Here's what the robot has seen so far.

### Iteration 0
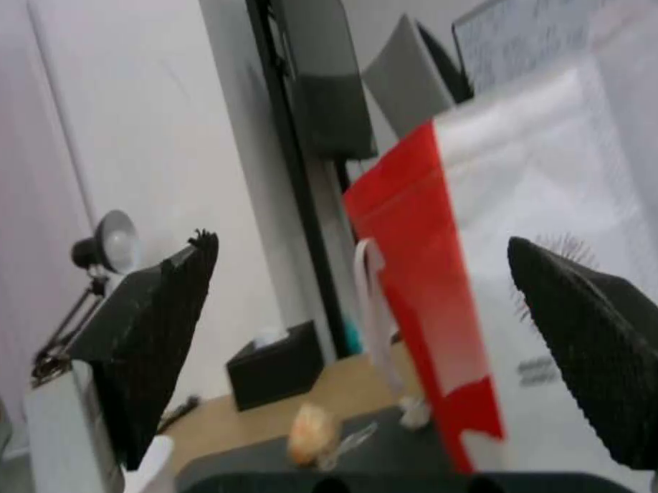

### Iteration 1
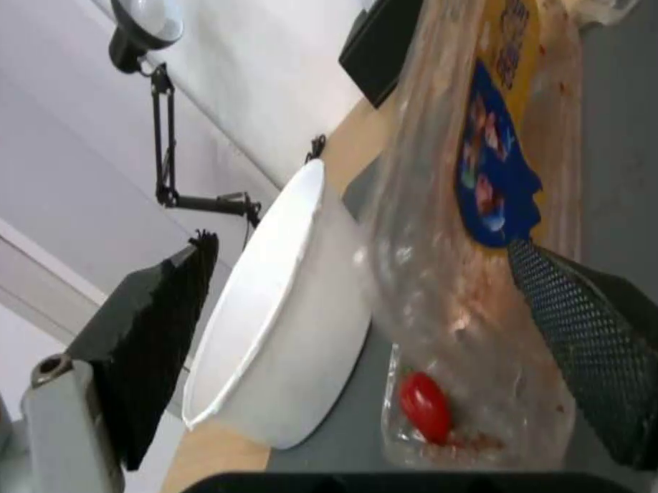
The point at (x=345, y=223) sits 31 centimetres from the camera.
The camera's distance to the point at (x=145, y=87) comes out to 90 centimetres.
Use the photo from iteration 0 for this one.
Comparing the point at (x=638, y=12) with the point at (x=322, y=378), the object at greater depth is the point at (x=322, y=378).
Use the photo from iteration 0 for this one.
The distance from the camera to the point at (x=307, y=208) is 101 centimetres.
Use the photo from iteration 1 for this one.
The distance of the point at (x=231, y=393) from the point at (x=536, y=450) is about 19 centimetres.
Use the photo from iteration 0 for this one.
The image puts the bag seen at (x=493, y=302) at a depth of 21 centimetres.
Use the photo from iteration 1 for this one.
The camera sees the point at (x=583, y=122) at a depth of 22 centimetres.
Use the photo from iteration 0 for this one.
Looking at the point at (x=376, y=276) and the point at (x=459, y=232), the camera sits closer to the point at (x=459, y=232).
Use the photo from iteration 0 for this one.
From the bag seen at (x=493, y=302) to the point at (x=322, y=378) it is 65 centimetres.
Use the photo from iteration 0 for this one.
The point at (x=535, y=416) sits 20 centimetres from the camera.
